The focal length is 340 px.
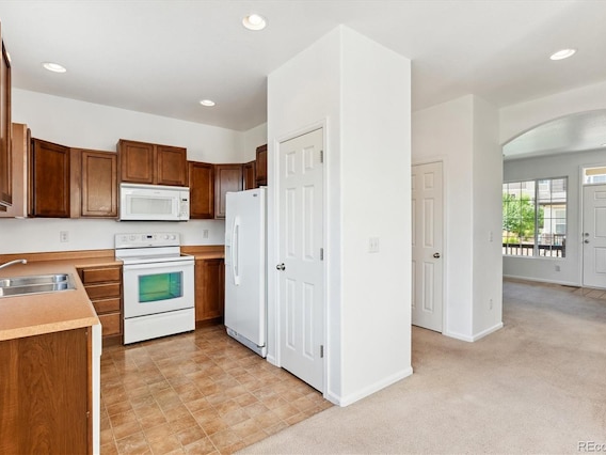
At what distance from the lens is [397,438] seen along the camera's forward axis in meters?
2.00

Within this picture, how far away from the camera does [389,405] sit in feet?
7.73

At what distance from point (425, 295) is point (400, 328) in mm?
1421

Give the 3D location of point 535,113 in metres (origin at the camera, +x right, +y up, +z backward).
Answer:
(2.58, 1.26, -3.75)

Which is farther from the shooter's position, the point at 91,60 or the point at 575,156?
the point at 575,156

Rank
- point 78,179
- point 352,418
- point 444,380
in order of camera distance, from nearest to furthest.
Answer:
point 352,418 → point 444,380 → point 78,179

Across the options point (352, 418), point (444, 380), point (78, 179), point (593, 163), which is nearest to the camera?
point (352, 418)

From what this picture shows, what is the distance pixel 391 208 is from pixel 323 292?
0.85 m

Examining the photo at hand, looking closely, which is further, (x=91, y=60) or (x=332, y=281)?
(x=91, y=60)

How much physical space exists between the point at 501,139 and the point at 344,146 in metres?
2.73

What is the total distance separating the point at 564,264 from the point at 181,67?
754cm

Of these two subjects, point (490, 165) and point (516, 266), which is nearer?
point (490, 165)

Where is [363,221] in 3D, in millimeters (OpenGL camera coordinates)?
(445, 43, -2495)

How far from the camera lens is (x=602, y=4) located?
212 cm

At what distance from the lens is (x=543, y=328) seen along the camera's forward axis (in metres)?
4.00

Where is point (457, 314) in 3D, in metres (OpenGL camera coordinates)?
(1.70, -0.96, -3.71)

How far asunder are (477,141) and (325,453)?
3.33m

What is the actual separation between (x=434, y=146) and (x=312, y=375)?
284 centimetres

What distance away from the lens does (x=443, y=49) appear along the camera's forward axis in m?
2.67

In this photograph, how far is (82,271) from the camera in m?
3.33

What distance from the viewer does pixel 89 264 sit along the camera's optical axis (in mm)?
3442

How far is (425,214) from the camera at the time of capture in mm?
4034

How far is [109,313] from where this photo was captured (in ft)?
11.4
